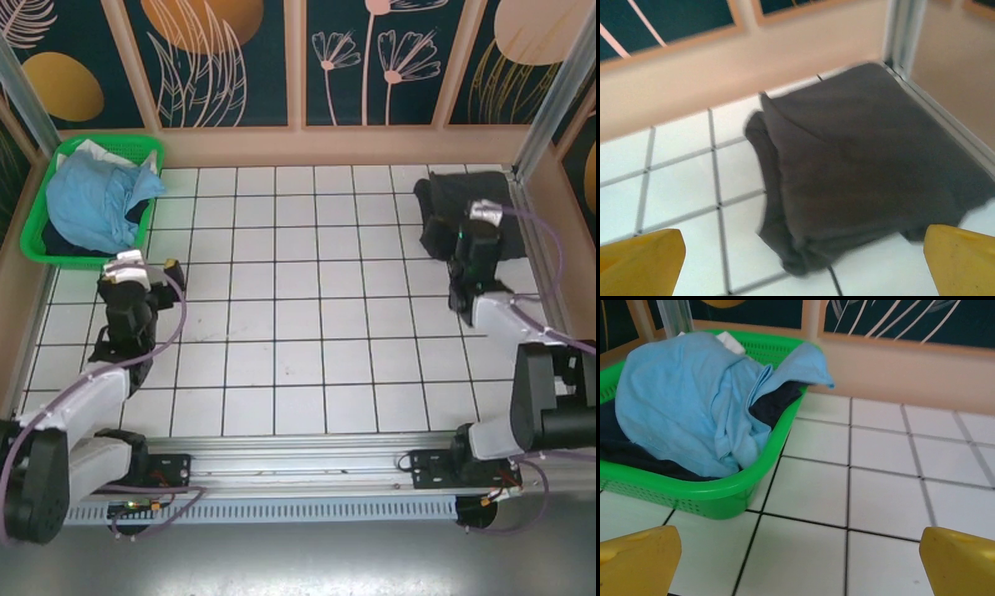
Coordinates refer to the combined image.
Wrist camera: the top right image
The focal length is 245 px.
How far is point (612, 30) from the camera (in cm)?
31.9
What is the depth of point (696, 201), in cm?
30.2
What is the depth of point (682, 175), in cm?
33.3
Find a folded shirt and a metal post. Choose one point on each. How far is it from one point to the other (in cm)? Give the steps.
Folded shirt: at (859, 166), depth ≈ 26.5 cm
Metal post: at (902, 31), depth ≈ 41.5 cm
Offset in the image plane ≈ 25.0 cm
Depth offset = 41.5 - 26.5 = 15.0 cm
Distance = √(offset in the image plane² + depth offset²) = √(25.0² + 15.0²) = 29.2 cm
